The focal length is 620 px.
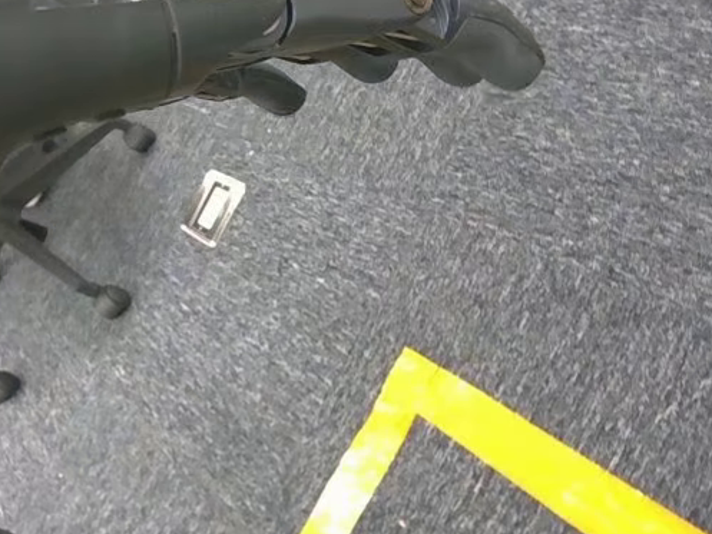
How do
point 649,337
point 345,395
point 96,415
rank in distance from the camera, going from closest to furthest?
1. point 649,337
2. point 345,395
3. point 96,415

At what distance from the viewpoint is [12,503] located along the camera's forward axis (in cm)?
124.8

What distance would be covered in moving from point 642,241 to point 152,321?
853 mm

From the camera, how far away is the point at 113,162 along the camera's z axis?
142.4 cm

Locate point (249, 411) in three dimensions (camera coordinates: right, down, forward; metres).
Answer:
(-0.154, 0.211, 0.909)

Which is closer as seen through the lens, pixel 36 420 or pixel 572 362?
pixel 572 362

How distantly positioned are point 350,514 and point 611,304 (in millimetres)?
390

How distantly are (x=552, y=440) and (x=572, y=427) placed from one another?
0.025 m

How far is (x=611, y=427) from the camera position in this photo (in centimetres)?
58.9

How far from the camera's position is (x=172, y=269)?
1150 mm

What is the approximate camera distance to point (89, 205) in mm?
1432

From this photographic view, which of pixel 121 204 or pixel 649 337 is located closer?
pixel 649 337

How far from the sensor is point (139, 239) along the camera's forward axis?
1.258m

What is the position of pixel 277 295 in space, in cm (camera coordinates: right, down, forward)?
(-12.0, 4.4, 95.4)

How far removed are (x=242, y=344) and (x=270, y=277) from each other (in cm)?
11.2

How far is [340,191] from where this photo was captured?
0.939m

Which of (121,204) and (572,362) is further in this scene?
(121,204)

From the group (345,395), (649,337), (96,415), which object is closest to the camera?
(649,337)

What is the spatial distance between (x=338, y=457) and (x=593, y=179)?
0.456 m

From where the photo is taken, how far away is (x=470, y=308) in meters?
0.730

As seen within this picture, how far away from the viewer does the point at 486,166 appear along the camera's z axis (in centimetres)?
78.5

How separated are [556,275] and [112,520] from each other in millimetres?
828

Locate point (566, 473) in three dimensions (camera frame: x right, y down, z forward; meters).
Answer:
(0.207, 0.203, 0.600)
